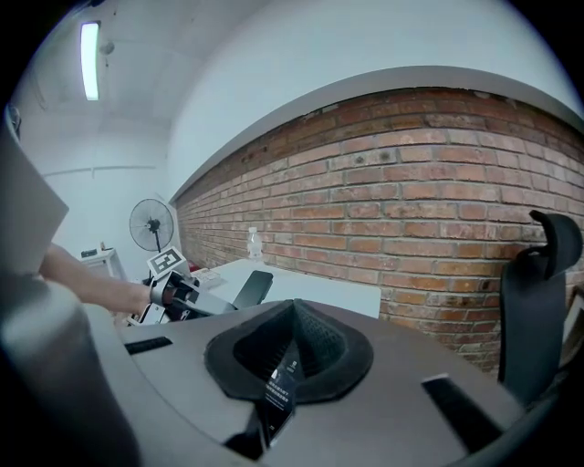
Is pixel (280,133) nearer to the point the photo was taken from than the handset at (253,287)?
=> No
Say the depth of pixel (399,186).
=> About 36.0 centimetres.
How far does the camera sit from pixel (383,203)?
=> Pixel (383,203) sits about 39.6 centimetres away.
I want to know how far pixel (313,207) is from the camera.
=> 54.6 centimetres, roughly.
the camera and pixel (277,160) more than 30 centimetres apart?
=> Yes
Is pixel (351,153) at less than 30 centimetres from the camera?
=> No
